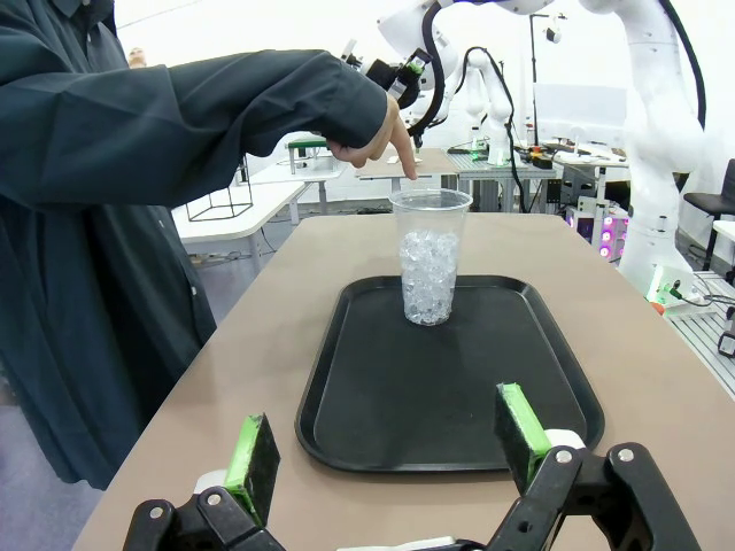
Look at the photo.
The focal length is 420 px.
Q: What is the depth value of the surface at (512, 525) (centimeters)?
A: Roughly 7.2 centimeters
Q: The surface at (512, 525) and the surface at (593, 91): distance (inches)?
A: Roughly 97.8 inches
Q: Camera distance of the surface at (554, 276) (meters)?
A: Roughly 0.594 meters
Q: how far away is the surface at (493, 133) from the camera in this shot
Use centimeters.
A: Roughly 233.3 centimeters
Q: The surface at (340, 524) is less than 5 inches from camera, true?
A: No
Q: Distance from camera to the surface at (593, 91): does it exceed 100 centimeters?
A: Yes
